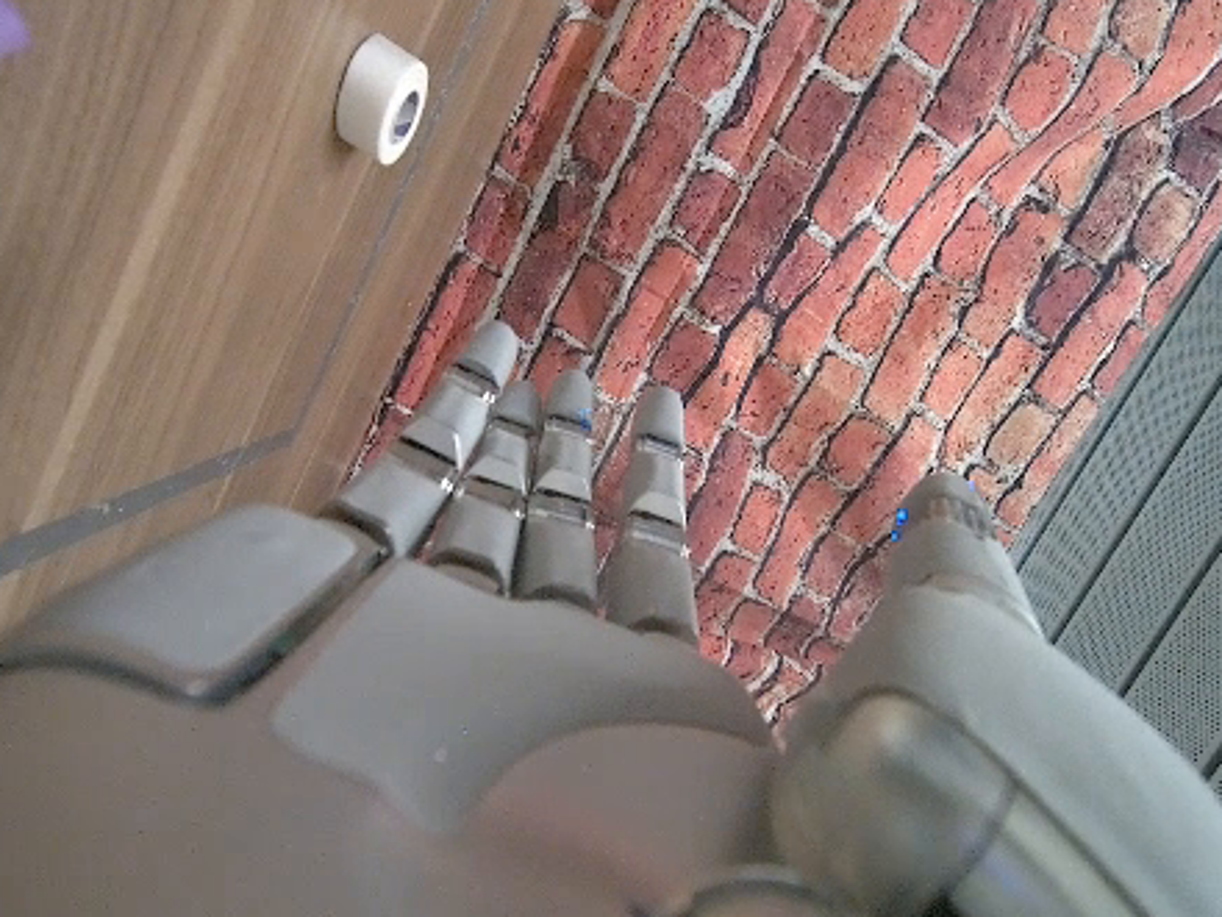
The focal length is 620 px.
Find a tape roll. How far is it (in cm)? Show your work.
Location: (384, 90)
Edge pixels: (346, 78), (418, 120)
Size in the image = √((418 - 346)² + (120 - 78)²) = 83 px
Real size ≈ 4.4 cm
Depth = focal length × real size / size in the image = 620 × 4.4 / 83 = 32.9 cm
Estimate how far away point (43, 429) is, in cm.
22.5
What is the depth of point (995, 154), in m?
0.722
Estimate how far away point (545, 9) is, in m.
0.624
